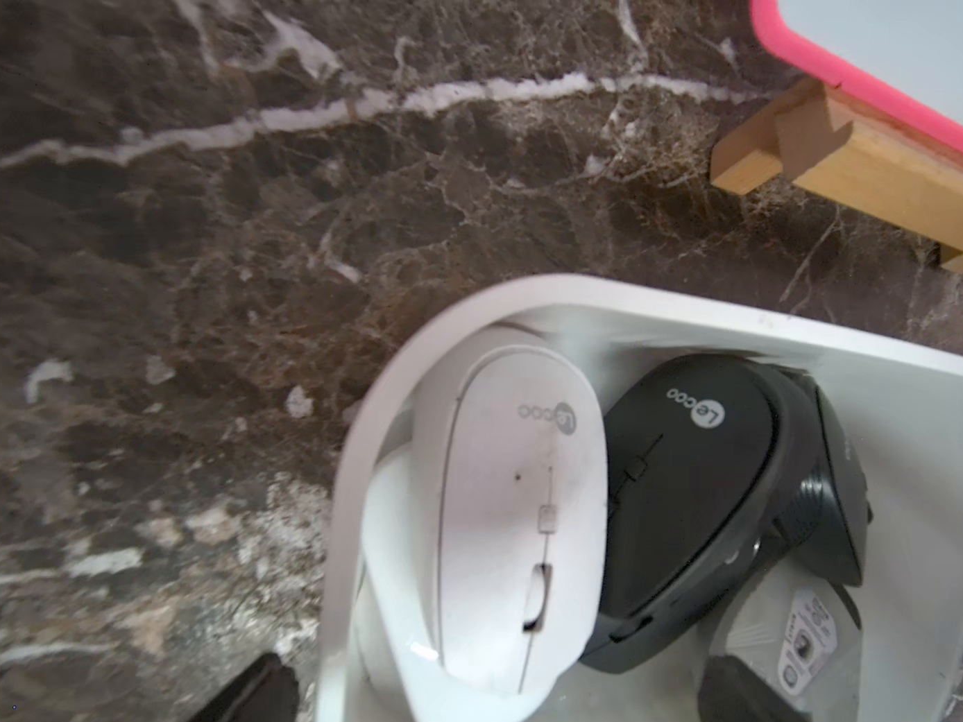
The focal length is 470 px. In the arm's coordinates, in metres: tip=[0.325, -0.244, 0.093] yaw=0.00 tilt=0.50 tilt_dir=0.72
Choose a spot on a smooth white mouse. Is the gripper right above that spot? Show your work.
Smooth white mouse: at (510, 428)
Going straight down, the gripper lands at: (467, 626)
Offset right in the picture: about 0.014 m
Offset up in the picture: about 0.043 m
Picture right, in the arm's axes = (cos(yaw), sin(yaw)) = (cos(0.00), sin(0.00)) = (1.000, 0.000)
Picture up, in the arm's axes = (-sin(yaw), cos(yaw)) = (0.000, 1.000)
Move = offset right * picture right + offset up * picture up = 0.014 * (1.000, 0.000) + 0.043 * (0.000, 1.000) = (0.014, 0.043) m
New position = tip + move = (0.325, -0.244) + (0.014, 0.043) = (0.339, -0.201) m
Distance to move = sqrt(0.014^2 + 0.043^2) = 0.045 m
Lined up (within 0.02 m)? 0.045 >= 0.02, so no
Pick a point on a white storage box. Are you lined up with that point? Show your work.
White storage box: at (936, 487)
Going straight down, the gripper lands at: (467, 626)
Offset right in the picture: about 0.196 m
Offset up in the picture: about 0.009 m
Picture right, in the arm's axes = (cos(yaw), sin(yaw)) = (cos(0.00), sin(0.00)) = (1.000, 0.000)
Picture up, in the arm's axes = (-sin(yaw), cos(yaw)) = (0.000, 1.000)
Move = offset right * picture right + offset up * picture up = 0.196 * (1.000, 0.000) + 0.009 * (0.000, 1.000) = (0.196, 0.009) m
New position = tip + move = (0.325, -0.244) + (0.196, 0.009) = (0.521, -0.235) m
Distance to move = sqrt(0.196^2 + 0.009^2) = 0.196 m
Lined up (within 0.02 m)? 0.196 >= 0.02, so no
